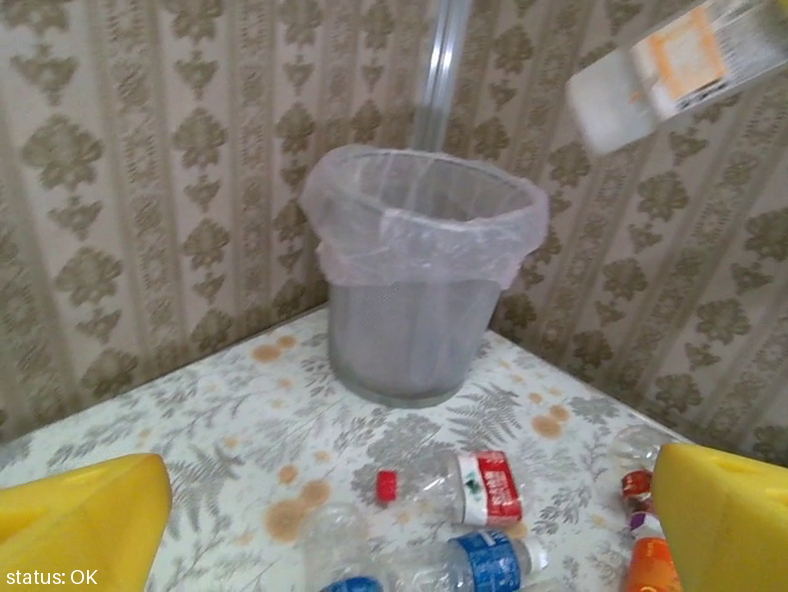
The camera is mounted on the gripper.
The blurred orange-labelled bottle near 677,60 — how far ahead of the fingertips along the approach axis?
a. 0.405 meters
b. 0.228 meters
b

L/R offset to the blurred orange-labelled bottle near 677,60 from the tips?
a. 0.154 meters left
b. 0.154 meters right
b

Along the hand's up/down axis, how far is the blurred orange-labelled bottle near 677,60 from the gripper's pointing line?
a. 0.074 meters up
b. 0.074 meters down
a

